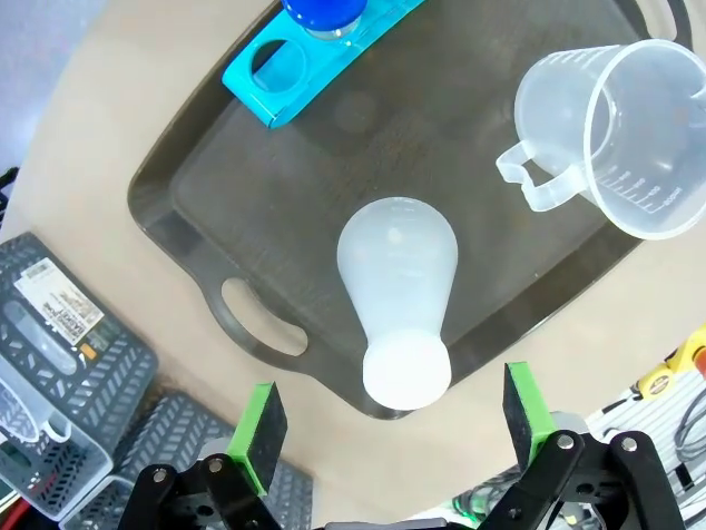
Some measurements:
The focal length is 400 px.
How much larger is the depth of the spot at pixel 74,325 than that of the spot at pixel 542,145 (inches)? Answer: 3.7 inches
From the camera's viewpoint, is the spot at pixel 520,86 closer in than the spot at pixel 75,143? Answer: yep
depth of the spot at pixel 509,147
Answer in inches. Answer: 10.0 inches
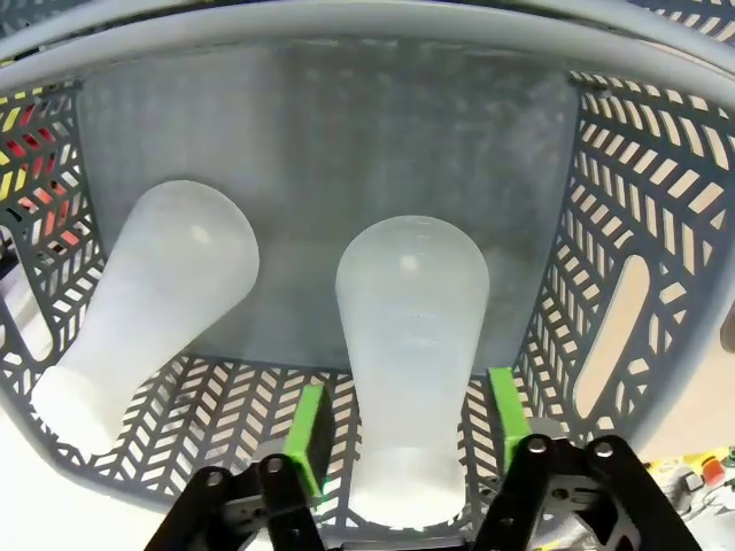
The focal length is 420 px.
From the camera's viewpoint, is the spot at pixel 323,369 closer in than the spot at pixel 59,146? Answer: nope
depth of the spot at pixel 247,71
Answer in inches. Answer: 7.1 inches
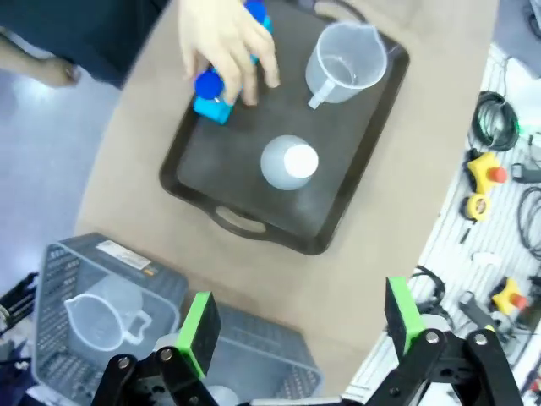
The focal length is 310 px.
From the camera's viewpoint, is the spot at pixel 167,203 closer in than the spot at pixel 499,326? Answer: yep
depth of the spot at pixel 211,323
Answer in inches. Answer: 5.4 inches
